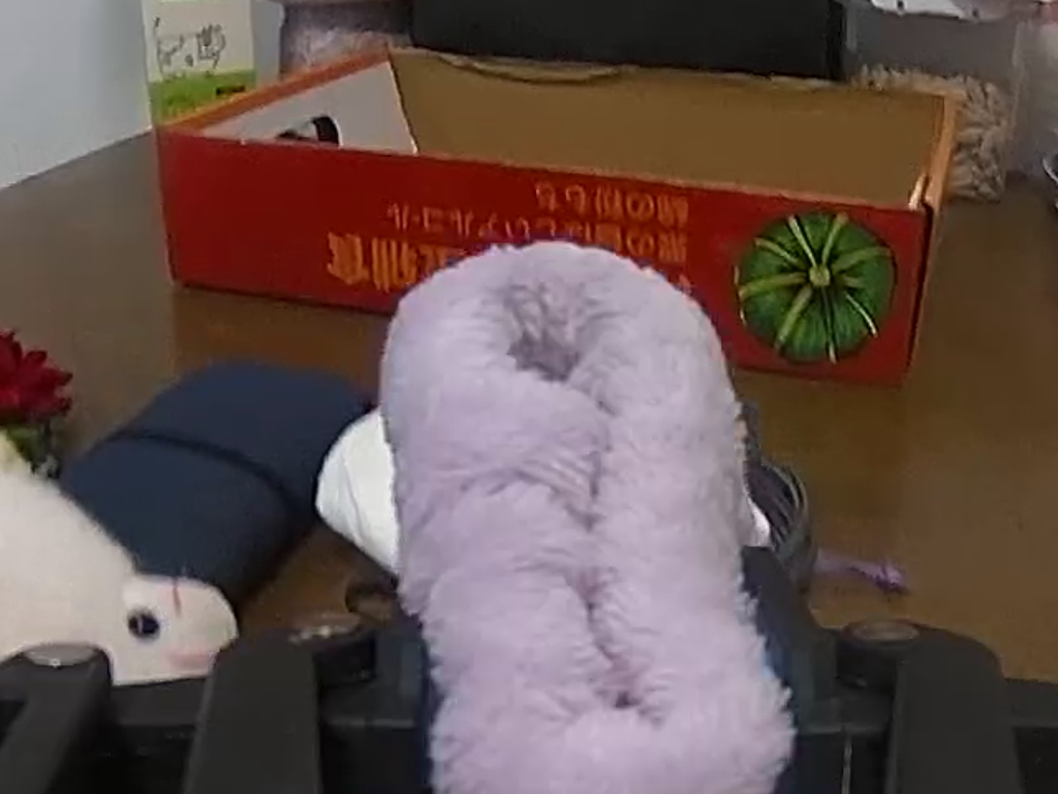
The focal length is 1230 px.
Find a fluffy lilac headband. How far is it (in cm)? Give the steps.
Pixel: (562, 416)
Edge pixels: (411, 609), (738, 554)
Span in the image = √((738 − 411)² + (609 − 554)²) = 332 px
Actual span ≈ 3.1 cm
Depth = focal length × actual span ÷ span in the image = 1230 × 3.1 ÷ 332 = 11.5 cm
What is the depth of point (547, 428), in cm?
12.3
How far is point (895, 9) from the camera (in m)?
0.651
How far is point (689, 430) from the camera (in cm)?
12.7
